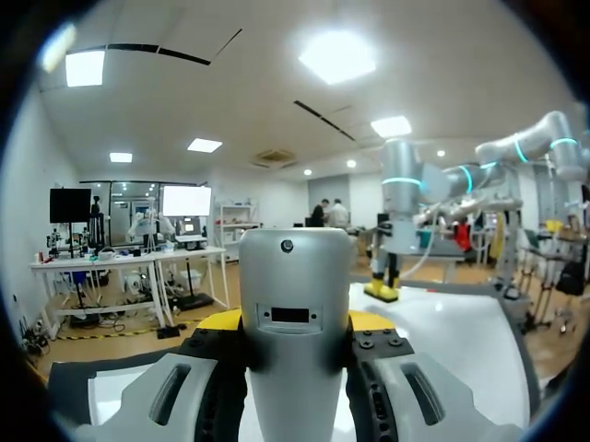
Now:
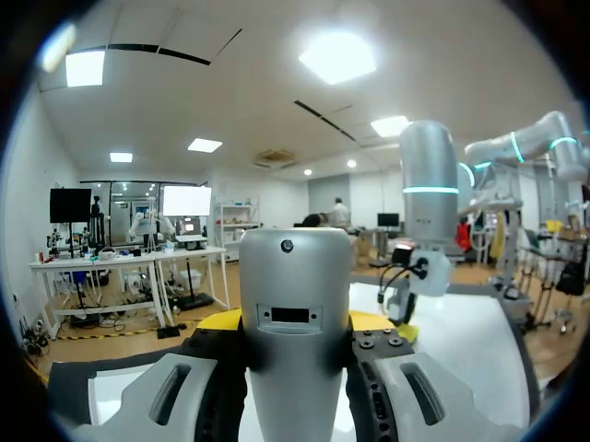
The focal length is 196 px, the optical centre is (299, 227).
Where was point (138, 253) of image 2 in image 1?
[138, 253]
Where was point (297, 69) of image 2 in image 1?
[297, 69]
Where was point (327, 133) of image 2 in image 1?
[327, 134]
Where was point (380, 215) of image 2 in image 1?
[379, 216]
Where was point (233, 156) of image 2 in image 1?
[233, 156]
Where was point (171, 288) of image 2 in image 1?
[170, 288]
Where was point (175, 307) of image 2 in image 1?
[175, 307]
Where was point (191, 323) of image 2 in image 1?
[191, 323]
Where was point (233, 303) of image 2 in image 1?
[233, 303]
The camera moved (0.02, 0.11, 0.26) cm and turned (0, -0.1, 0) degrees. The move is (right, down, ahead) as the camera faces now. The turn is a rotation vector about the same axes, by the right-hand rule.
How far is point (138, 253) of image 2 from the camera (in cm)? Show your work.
Same point in image 1: (138, 253)
Lens distortion: too large to triangulate
Estimated depth ≈ 140.0 cm
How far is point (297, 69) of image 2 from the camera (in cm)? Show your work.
Same point in image 1: (297, 69)
Lens distortion: too large to triangulate
Estimated depth ≈ 158.9 cm
